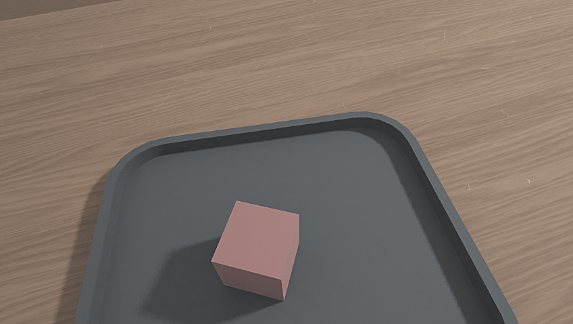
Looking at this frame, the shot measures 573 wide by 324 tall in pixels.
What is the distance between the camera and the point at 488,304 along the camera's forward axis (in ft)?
0.55

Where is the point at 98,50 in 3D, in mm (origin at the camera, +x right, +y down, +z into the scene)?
(-199, -118, 343)

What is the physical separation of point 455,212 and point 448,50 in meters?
0.20

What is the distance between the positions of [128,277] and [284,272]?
9.8 cm

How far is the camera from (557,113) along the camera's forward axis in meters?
0.27

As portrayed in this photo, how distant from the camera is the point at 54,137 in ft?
0.87

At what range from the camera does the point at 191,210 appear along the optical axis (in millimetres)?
215

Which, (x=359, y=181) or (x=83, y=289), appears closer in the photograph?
(x=83, y=289)

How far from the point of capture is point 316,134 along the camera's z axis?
25.4cm

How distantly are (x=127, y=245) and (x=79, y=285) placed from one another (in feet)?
0.11

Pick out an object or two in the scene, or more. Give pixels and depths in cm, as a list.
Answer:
- cube (258, 250): 16.0 cm
- tray (349, 237): 20.0 cm

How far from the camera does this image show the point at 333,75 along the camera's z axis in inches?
11.97

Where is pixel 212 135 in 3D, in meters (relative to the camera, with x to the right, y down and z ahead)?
(-0.055, -0.020, 0.242)

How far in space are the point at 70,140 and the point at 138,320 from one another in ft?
0.54

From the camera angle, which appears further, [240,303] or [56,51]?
[56,51]

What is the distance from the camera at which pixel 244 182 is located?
22.8 centimetres

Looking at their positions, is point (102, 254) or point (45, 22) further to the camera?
point (45, 22)

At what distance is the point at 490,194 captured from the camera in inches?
8.65
